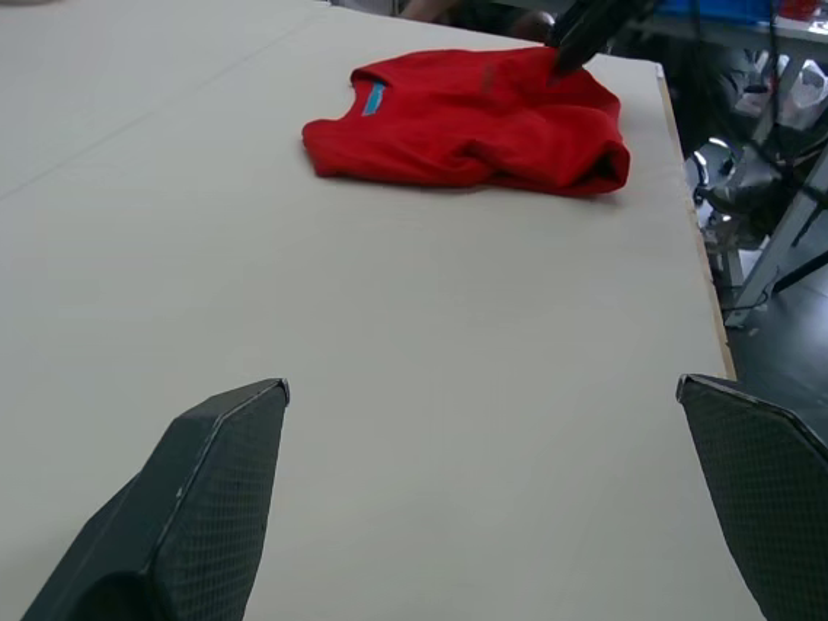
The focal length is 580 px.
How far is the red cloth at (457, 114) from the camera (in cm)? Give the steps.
Actual span ≈ 19.9 cm
Edges: (353, 107), (615, 125)
Span in pixels = √((615 - 353)² + (125 - 107)²) = 263 px
Distance = focal length · actual span / span in pixels = 580 · 19.9 / 263 = 43.9 cm
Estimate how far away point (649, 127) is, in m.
0.52
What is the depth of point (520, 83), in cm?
43.6
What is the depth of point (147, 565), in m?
0.06
